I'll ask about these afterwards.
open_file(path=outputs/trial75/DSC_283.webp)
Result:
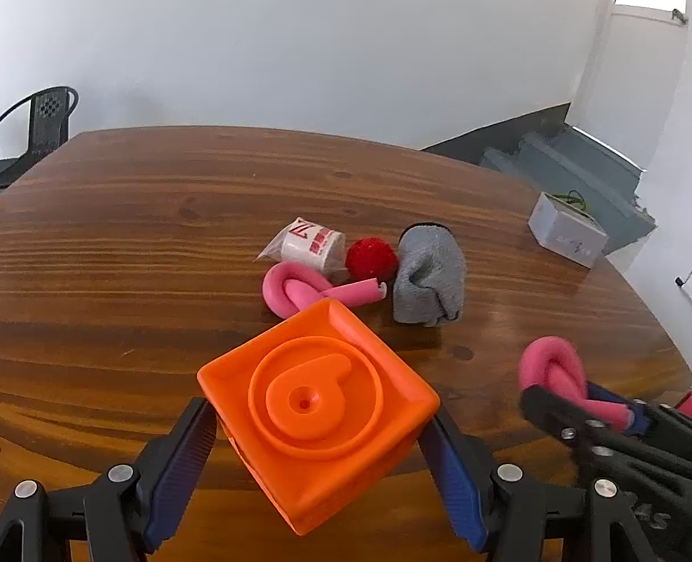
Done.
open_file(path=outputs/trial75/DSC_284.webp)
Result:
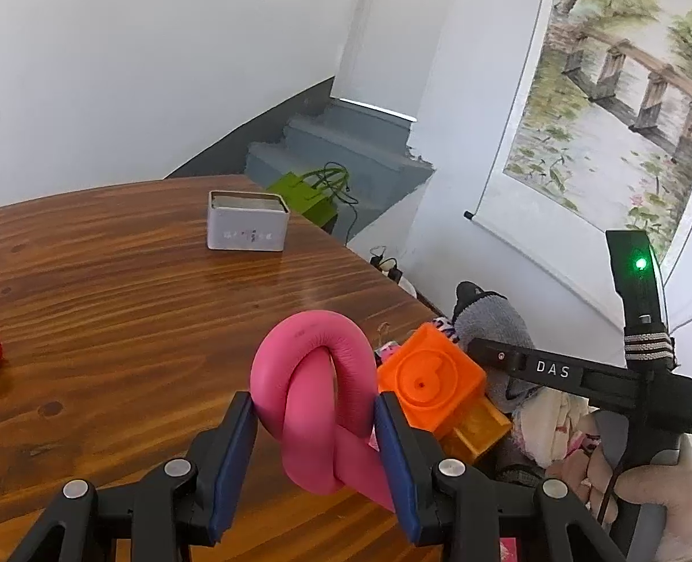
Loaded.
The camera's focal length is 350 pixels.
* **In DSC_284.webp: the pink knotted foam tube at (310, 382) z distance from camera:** 12 centimetres.
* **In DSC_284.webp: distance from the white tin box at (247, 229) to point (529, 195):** 101 centimetres.
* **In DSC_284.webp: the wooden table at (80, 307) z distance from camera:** 29 centimetres.
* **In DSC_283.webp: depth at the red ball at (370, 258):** 26 centimetres.
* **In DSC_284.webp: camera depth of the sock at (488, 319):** 27 centimetres.
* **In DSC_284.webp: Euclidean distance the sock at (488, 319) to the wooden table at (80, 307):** 39 centimetres.
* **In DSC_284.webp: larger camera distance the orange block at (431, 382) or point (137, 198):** Point (137, 198).
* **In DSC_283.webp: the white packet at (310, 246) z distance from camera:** 26 centimetres.
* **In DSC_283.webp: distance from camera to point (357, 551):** 13 centimetres.
